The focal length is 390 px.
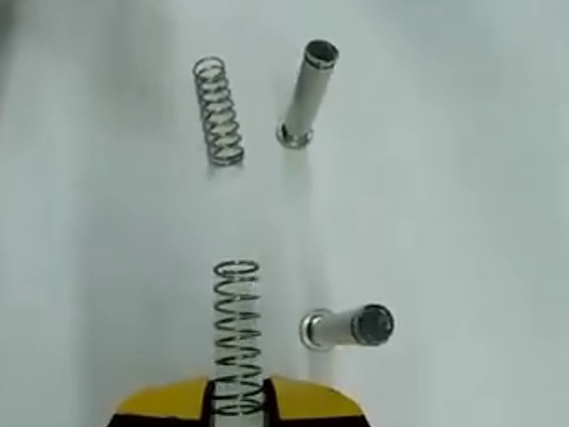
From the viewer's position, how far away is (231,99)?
17.7 centimetres

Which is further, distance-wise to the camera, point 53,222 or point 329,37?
point 329,37

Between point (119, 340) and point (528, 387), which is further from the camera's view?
point (528, 387)

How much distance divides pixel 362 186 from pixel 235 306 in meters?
0.078

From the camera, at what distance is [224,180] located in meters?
0.164

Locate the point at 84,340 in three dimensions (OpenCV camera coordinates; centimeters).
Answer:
(-7.7, 5.1, 13.1)

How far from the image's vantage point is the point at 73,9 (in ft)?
0.607

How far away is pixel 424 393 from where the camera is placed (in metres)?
0.149

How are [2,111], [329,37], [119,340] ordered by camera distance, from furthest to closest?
[329,37] > [2,111] > [119,340]

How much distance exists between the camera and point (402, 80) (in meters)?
0.203

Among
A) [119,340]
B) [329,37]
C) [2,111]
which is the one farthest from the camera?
[329,37]

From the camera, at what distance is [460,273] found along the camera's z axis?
0.558 feet

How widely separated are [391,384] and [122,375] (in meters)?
0.109

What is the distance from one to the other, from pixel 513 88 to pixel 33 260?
0.301 metres

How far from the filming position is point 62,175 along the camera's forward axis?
0.496ft

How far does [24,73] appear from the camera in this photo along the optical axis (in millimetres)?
165

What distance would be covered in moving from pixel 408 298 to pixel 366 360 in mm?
33

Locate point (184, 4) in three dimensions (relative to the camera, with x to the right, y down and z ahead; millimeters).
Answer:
(-55, -123, 197)

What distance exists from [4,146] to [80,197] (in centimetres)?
5.5

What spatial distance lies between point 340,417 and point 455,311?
0.337 feet

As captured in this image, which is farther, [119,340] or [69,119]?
[69,119]

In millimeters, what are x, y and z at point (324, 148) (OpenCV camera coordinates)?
(19, -30, 178)

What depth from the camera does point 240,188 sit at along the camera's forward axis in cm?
16.4
